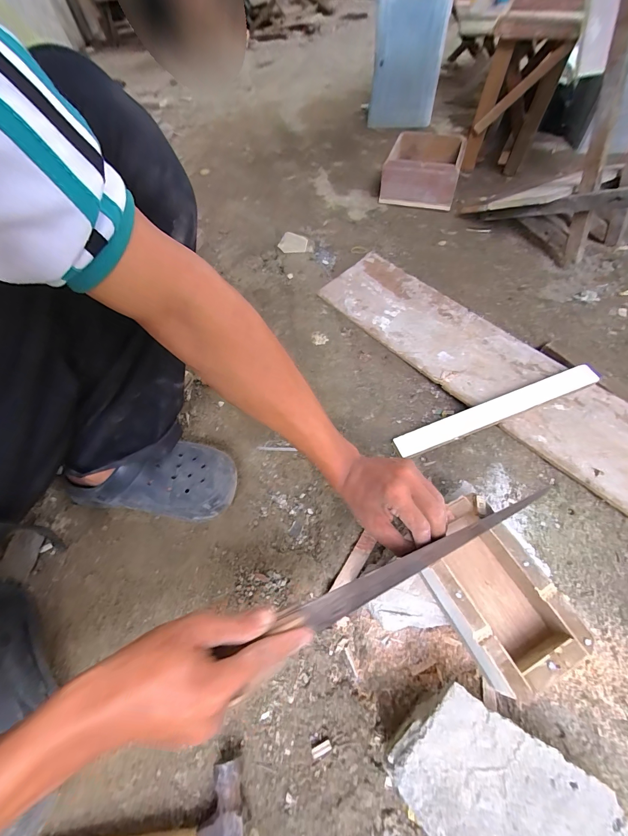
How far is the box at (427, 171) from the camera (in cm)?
94.5
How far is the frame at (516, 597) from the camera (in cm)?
33.8
